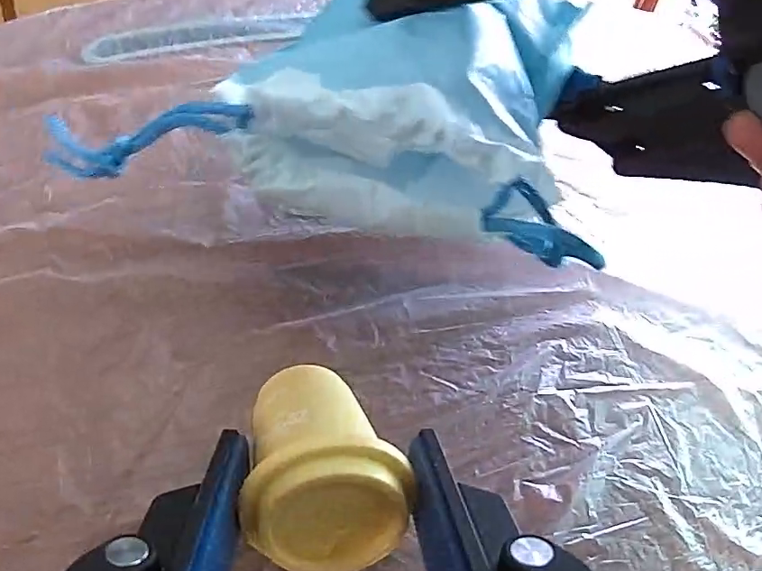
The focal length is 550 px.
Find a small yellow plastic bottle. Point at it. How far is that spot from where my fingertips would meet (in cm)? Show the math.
Where the fingertips would meet: pixel (324, 463), depth ~ 13.1 cm
Small yellow plastic bottle: pixel (321, 486), depth ~ 10.0 cm
Ahead = object depth - fingertip depth = 10.0 - 13.1 = -3.1 cm
Right of the fingertips ~ 0.0 cm
Down from the fingertips ~ -0.4 cm
Distance = sqrt(ahead**2 + right**2 + down**2) = sqrt((-3.1)**2 + 0.0**2 + (-0.4)**2) = 3.1 cm
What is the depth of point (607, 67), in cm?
28.4
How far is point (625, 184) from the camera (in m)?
0.218
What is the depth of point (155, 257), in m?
0.165
